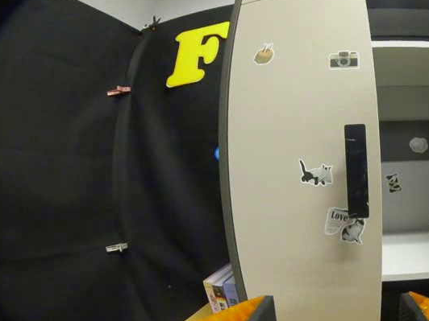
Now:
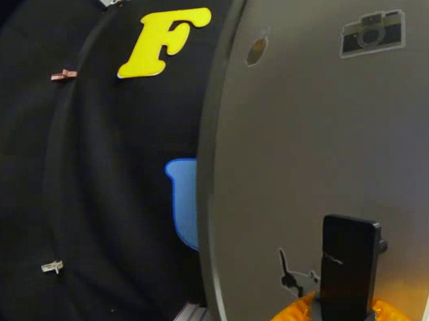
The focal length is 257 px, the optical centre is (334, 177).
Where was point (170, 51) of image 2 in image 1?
[206, 60]
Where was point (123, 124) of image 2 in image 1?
[178, 123]
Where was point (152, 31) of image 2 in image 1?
[187, 47]
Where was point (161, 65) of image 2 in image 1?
[201, 73]
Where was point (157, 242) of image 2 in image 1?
[214, 216]
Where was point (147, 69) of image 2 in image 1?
[190, 77]
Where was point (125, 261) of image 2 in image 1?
[186, 236]
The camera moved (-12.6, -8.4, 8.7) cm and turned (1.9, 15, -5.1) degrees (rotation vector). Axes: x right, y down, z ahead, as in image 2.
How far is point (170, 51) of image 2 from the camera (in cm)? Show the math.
Match in image 1: (206, 60)
Lens distortion: too large to triangulate
Depth ≈ 60.1 cm
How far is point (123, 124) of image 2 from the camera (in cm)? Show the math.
Match in image 1: (178, 123)
Lens distortion: too large to triangulate
Depth ≈ 57.9 cm
